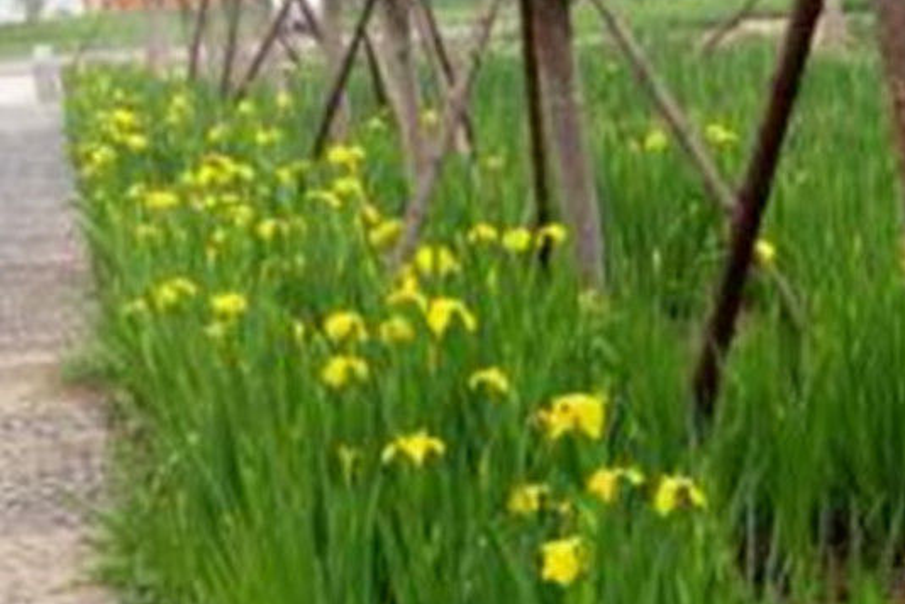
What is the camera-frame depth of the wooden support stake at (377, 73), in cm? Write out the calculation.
Edges: (364, 34), (387, 110)
True span parallel to the image plane ≈ 32.3 cm
Apparent span = sqrt((387 - 364)^2 + (110 - 34)^2) = 79 px
Focal length ≈ 2110 px
Depth = focal length * true span / apparent span = 2110 * 32.3 / 79 = 862.7 cm
